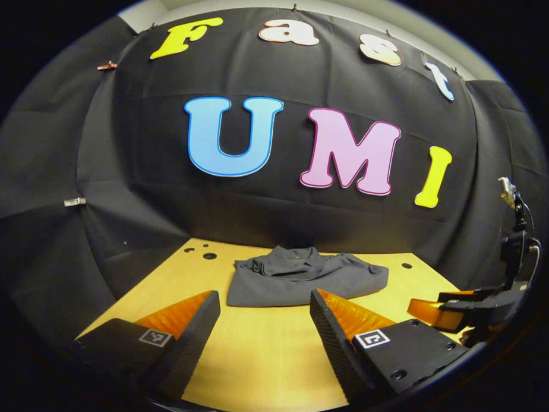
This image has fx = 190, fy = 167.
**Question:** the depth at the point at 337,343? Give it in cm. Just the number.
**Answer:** 7.6

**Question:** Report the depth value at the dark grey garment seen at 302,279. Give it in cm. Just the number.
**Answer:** 57.1

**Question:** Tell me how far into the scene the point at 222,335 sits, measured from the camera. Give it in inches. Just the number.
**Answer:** 11.9

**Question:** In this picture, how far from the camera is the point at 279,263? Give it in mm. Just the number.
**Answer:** 655

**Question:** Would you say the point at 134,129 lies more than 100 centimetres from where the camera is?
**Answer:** no

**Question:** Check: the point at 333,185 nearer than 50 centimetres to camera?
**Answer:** no

